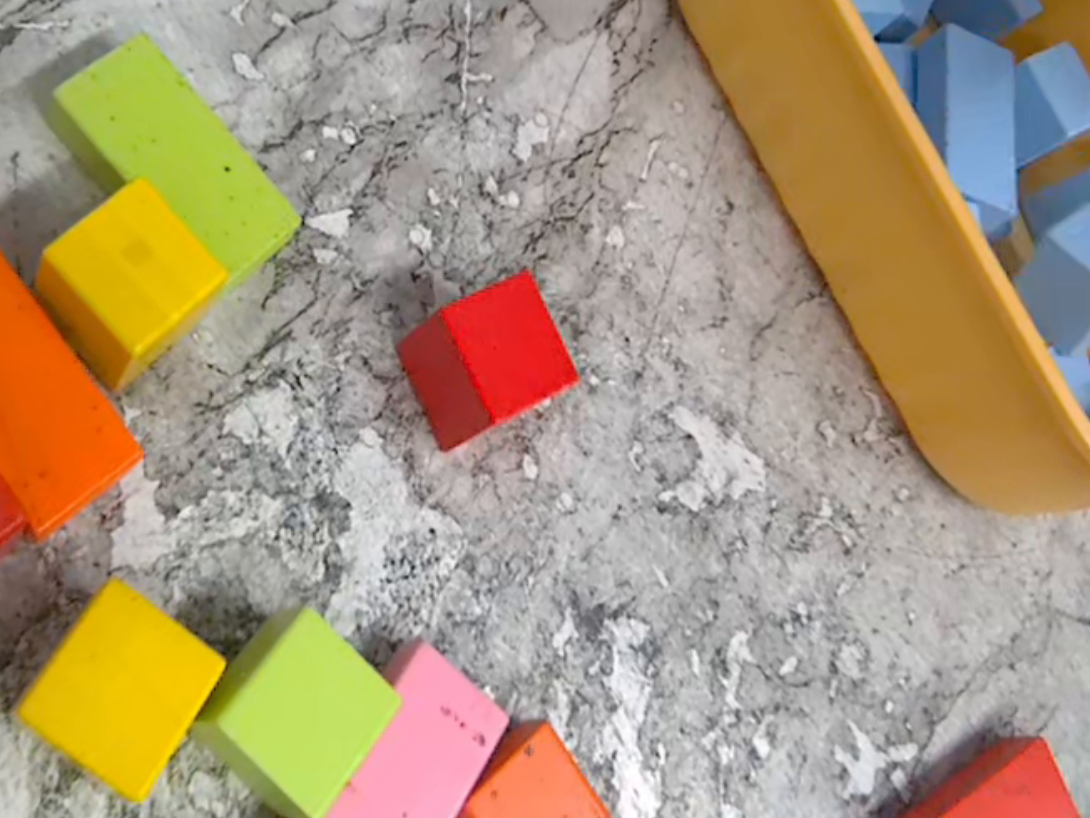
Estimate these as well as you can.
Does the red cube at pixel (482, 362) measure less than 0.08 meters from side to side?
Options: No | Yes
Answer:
Yes
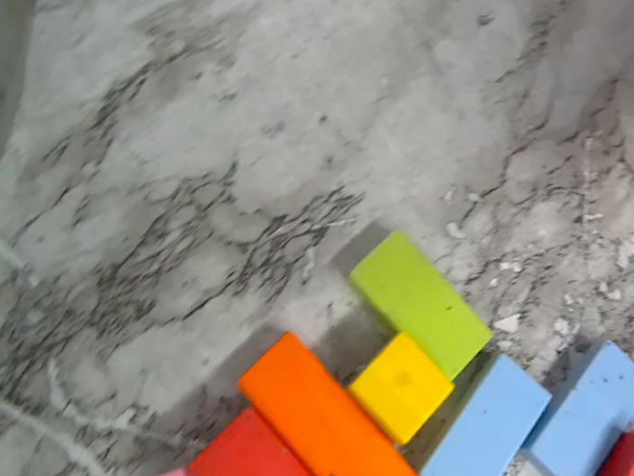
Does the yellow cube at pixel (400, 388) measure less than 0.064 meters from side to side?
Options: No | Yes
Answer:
Yes
